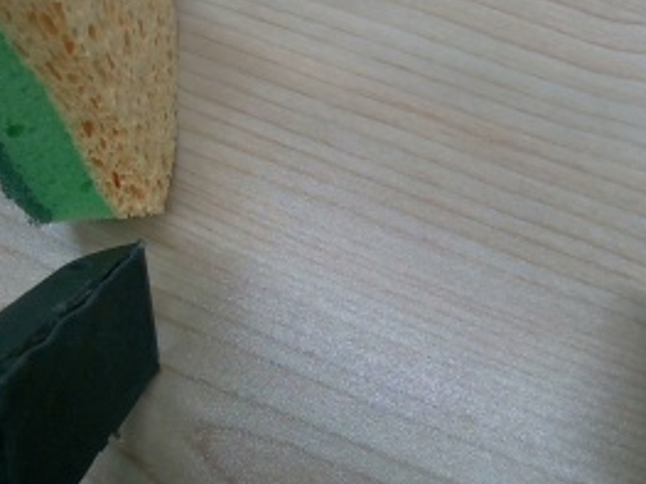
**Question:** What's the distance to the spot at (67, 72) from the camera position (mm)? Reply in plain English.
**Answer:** 79mm.

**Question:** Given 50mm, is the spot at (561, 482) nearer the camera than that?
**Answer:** nope

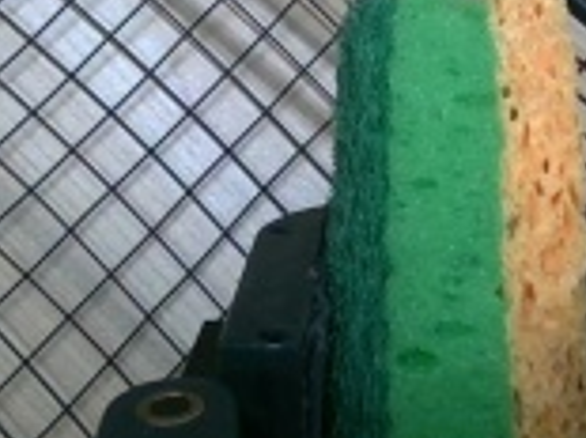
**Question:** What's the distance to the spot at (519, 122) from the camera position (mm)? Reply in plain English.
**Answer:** 79mm.

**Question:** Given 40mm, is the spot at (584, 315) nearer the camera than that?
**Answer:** nope

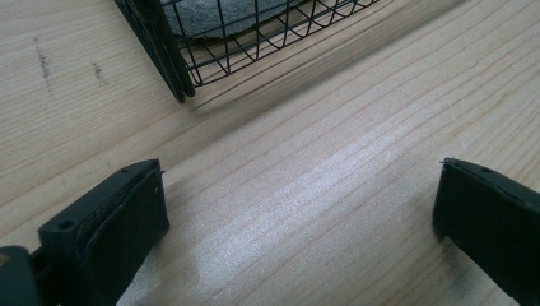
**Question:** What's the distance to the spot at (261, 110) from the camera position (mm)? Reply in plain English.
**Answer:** 124mm.

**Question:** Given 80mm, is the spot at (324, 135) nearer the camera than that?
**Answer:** nope

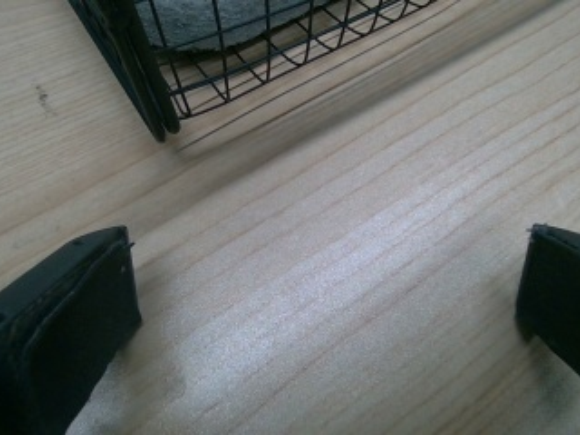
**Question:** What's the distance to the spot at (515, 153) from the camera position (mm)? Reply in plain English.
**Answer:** 124mm.

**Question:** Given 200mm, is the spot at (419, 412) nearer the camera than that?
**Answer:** yep

